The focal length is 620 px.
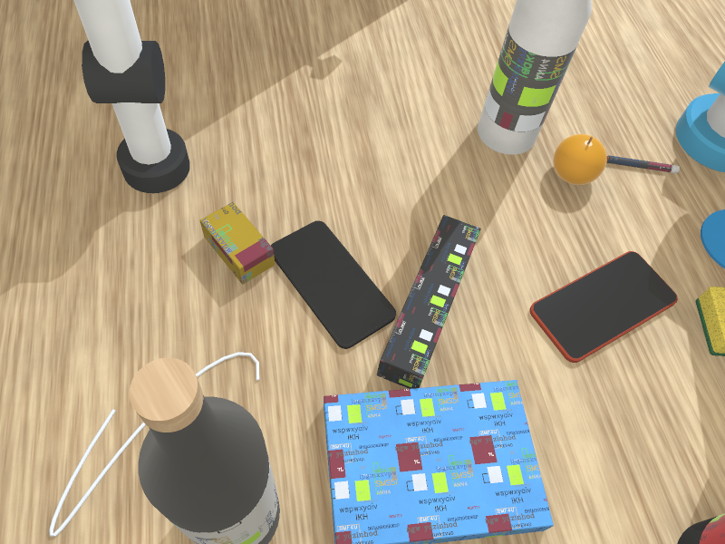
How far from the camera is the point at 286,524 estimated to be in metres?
0.535

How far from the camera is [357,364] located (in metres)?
0.616

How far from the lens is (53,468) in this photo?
54.6 cm

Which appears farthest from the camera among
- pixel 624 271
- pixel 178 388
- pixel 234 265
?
pixel 624 271

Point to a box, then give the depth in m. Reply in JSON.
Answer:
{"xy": [237, 242], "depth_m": 0.642}

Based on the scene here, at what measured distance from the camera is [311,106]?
0.797m

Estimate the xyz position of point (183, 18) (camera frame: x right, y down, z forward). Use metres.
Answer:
(-0.250, -0.354, 0.869)

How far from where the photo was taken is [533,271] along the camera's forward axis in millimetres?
687

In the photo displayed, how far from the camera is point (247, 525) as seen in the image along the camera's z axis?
417mm

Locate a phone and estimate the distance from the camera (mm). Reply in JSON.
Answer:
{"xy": [602, 306], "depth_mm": 660}

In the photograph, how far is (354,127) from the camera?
78.3 cm

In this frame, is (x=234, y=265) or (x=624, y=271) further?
(x=624, y=271)

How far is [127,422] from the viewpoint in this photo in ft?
1.875

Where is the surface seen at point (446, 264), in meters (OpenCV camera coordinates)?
(0.086, -0.008, 0.639)

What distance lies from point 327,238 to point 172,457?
387 millimetres

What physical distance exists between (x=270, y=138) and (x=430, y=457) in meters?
0.430

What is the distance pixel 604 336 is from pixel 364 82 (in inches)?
17.41

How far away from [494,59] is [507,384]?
49.4 cm

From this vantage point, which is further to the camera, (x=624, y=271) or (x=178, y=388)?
(x=624, y=271)
